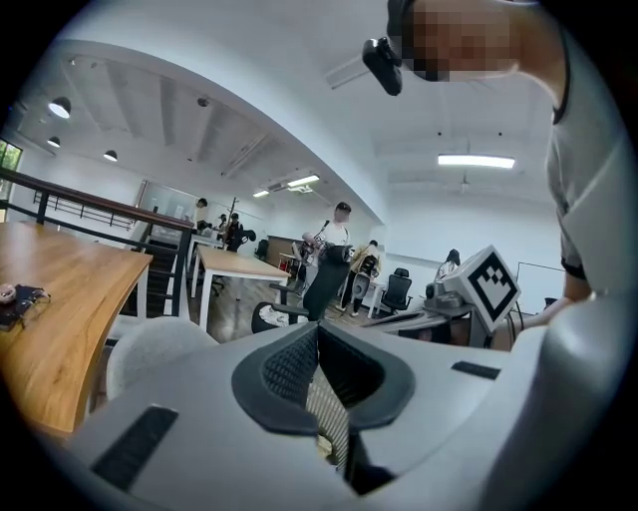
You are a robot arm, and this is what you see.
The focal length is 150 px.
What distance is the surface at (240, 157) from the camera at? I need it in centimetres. 361.9 cm
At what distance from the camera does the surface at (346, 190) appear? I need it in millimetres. 2167 mm
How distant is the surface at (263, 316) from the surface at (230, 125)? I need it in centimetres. 395.4 cm
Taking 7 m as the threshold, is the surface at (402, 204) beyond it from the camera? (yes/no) no
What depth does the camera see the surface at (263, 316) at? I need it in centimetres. 101.0 cm
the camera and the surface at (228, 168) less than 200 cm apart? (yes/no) no
